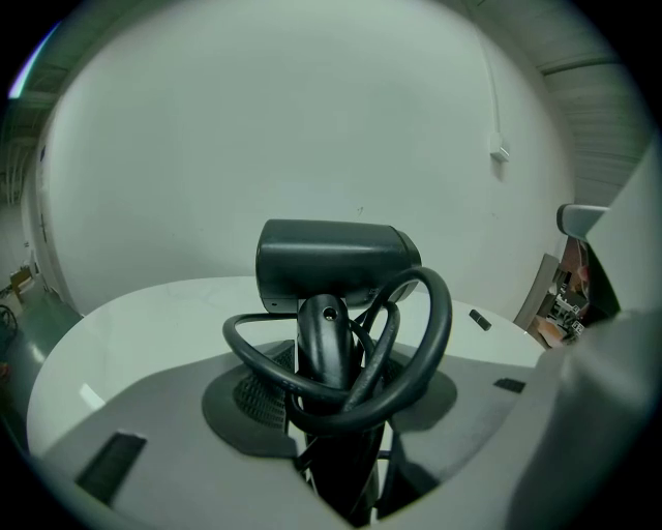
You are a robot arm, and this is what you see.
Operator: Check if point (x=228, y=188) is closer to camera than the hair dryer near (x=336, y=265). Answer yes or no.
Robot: No
